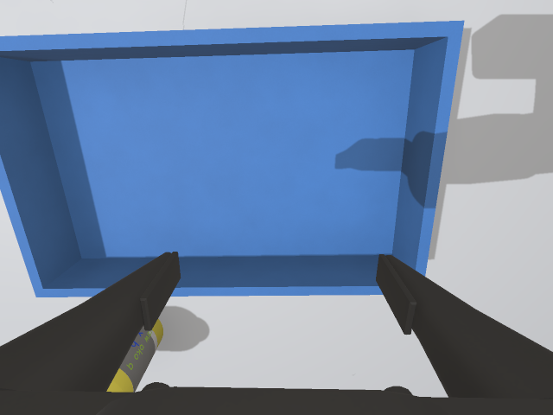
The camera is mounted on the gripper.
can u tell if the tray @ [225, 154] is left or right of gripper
Left
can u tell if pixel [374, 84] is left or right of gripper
Right
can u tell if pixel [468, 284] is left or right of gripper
Right
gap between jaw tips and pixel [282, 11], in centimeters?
18.2 centimeters
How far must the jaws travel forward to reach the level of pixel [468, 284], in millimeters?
141 millimeters
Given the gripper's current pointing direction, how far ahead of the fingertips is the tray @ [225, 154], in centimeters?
14.1 centimeters
